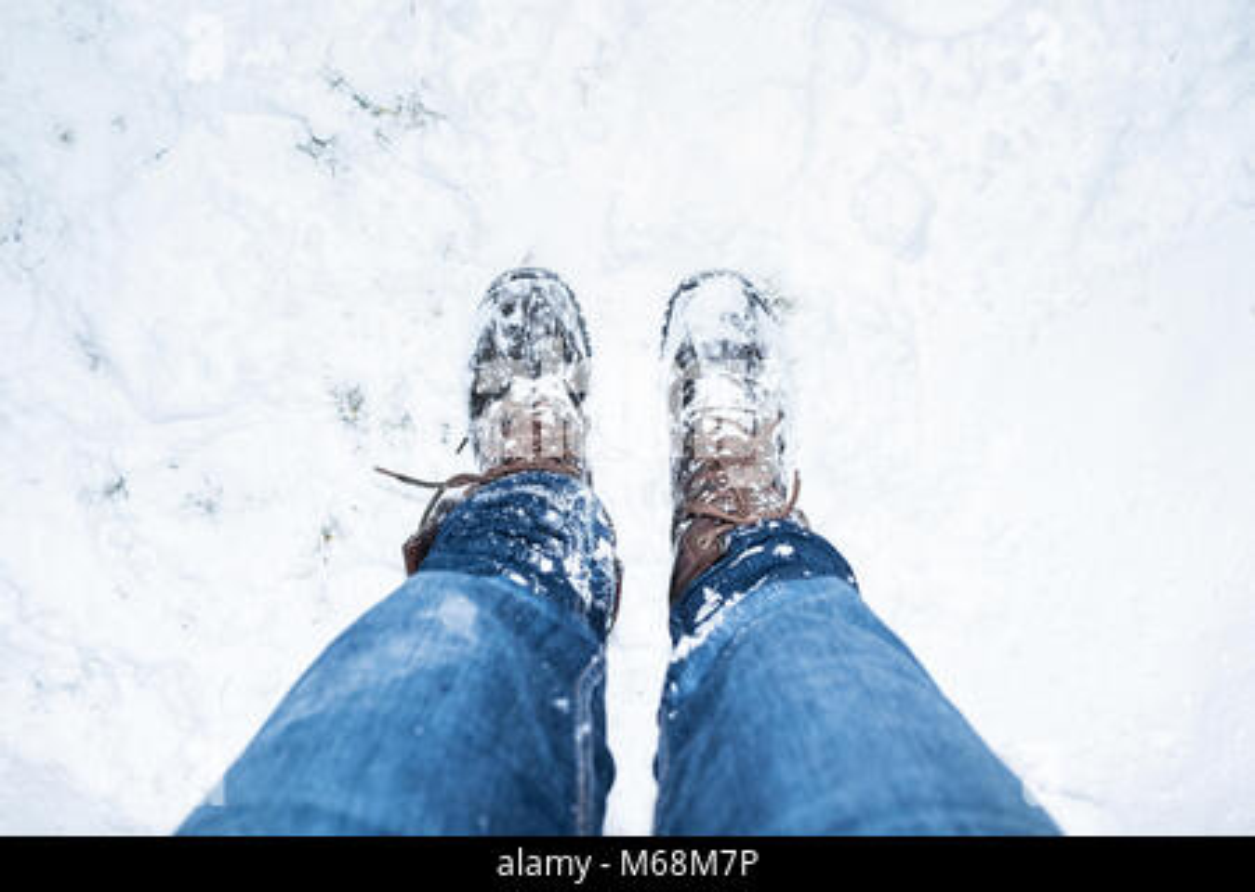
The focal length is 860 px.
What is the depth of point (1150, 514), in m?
0.738
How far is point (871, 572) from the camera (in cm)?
77.0
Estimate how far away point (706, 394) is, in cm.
79.7
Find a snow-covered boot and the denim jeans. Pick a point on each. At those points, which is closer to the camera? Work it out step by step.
Snow-covered boot: pixel (723, 419), depth ≈ 78.7 cm
Denim jeans: pixel (531, 698), depth ≈ 47.4 cm
Depths: 47.4 < 78.7
Closer to the camera: denim jeans
